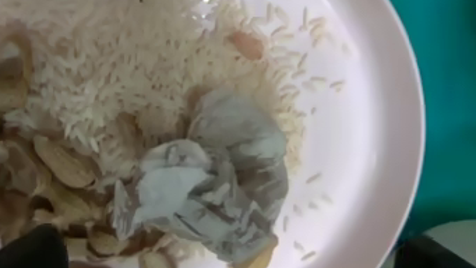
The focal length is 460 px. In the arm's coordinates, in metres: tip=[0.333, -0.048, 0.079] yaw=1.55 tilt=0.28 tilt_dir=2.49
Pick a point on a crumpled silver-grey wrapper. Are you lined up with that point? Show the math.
Crumpled silver-grey wrapper: pixel (208, 183)
Spot straight below the gripper: (214, 203)
Error right in the image ~ -0.001 m
Error up in the image ~ 0.006 m
Image right, in the arm's axes = (cos(yaw), sin(yaw)) = (cos(1.55), sin(1.55)) = (0.021, 1.000)
Image up, in the arm's axes = (-sin(yaw), cos(yaw)) = (-1.000, 0.021)
Move = error right * image right + error up * image up = -0.001 * (0.021, 1.000) + 0.006 * (-1.000, 0.021) = (-0.006, -0.001) m
New position = tip + move = (0.333, -0.048) + (-0.006, -0.001) = (0.327, -0.049) m
Length of the move = sqrt((-0.006)**2 + (-0.001)**2) = 0.006 m
Lined up (within 0.02 m)? 0.006 < 0.02, so yes
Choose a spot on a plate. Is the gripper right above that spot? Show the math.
Plate: pixel (344, 3)
Spot straight below the gripper: (214, 203)
Error right in the image ~ 0.052 m
Error up in the image ~ 0.048 m
Image right, in the arm's axes = (cos(yaw), sin(yaw)) = (cos(1.55), sin(1.55)) = (0.021, 1.000)
Image up, in the arm's axes = (-sin(yaw), cos(yaw)) = (-1.000, 0.021)
Move = error right * image right + error up * image up = 0.052 * (0.021, 1.000) + 0.048 * (-1.000, 0.021) = (-0.047, 0.053) m
New position = tip + move = (0.333, -0.048) + (-0.047, 0.053) = (0.286, 0.005) m
Length of the move = sqrt((-0.047)**2 + 0.053**2) = 0.071 m
Lined up (within 0.02 m)? 0.071 >= 0.02, so no
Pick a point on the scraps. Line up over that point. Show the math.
Scraps: pixel (13, 165)
Spot straight below the gripper: (214, 203)
Error right in the image ~ -0.062 m
Error up in the image ~ -0.005 m, ignoring height (the point only appears above the landing spot because of the viewpoint)
Image right, in the arm's axes = (cos(yaw), sin(yaw)) = (cos(1.55), sin(1.55)) = (0.021, 1.000)
Image up, in the arm's axes = (-sin(yaw), cos(yaw)) = (-1.000, 0.021)
Move = error right * image right + error up * image up = -0.062 * (0.021, 1.000) + (-0.005) * (-1.000, 0.021) = (0.004, -0.062) m
New position = tip + move = (0.333, -0.048) + (0.004, -0.062) = (0.337, -0.110) m
Length of the move = sqrt(0.004**2 + (-0.062)**2) = 0.062 m
Lined up to begin with (within 0.02 m)? 0.062 >= 0.02, so no
